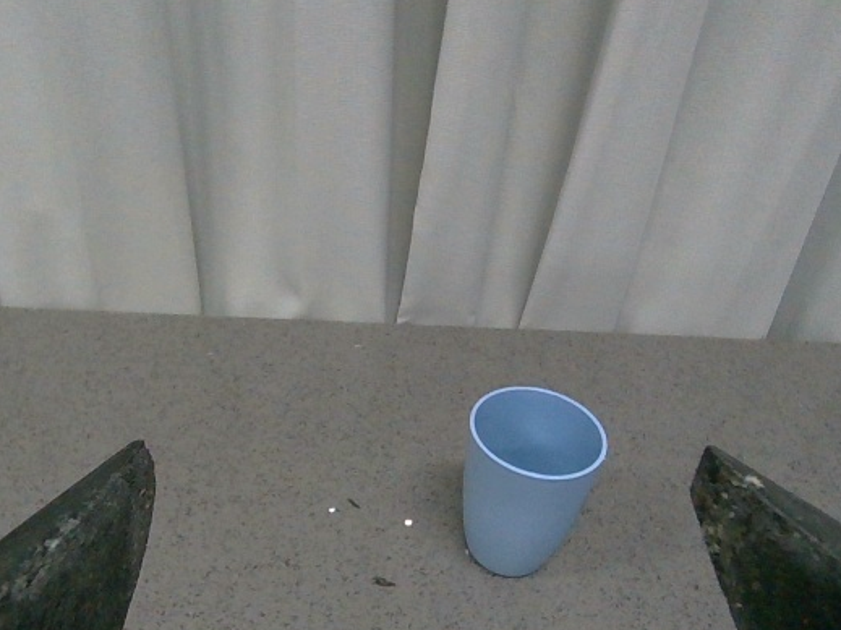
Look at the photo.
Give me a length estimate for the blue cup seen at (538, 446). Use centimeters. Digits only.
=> 11.6
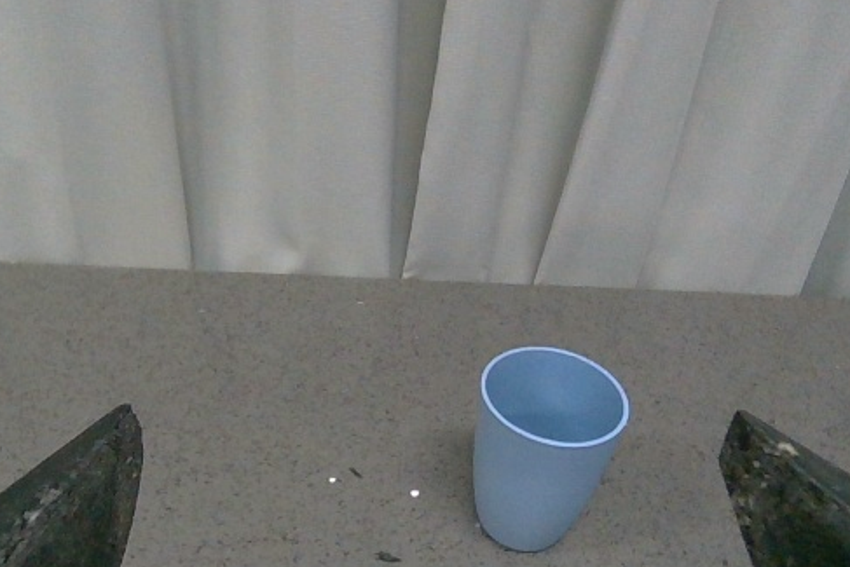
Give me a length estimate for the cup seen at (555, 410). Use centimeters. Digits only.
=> 11.7
